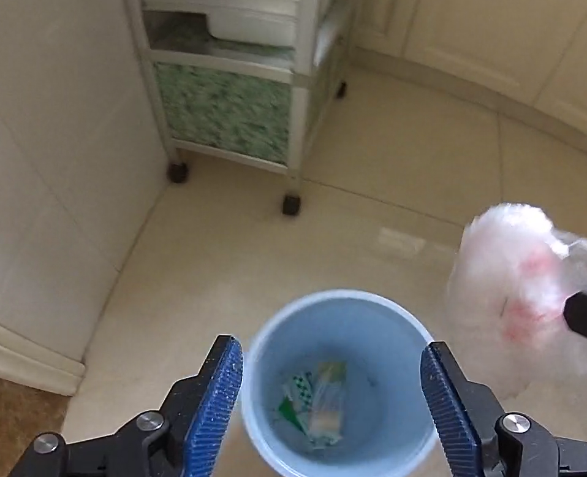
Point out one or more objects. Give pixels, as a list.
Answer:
- milk carton [322,405]
- round pale-blue plastic bin [279,460]

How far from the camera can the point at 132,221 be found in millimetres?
766

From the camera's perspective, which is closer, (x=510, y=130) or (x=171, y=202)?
(x=171, y=202)

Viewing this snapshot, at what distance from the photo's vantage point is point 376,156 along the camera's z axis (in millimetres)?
941

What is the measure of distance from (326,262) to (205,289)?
0.842 feet

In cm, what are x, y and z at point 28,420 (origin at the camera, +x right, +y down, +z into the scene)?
(-56.5, 36.5, 60.2)

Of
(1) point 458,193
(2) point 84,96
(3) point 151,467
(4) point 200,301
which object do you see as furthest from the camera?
(1) point 458,193

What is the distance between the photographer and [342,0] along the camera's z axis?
0.69 meters

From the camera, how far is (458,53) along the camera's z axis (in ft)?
3.04

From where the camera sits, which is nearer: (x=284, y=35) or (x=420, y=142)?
(x=284, y=35)

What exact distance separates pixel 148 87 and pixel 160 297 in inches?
16.31

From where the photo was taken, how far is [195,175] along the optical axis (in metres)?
0.90

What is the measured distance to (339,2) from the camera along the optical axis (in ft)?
2.26

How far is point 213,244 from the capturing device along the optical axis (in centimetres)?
82.4

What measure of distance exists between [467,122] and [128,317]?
3.344 ft

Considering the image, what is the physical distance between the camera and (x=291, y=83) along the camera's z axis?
599 mm

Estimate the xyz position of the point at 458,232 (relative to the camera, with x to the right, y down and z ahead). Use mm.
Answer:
(384, -17, 855)

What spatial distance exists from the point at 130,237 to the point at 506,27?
1046 mm
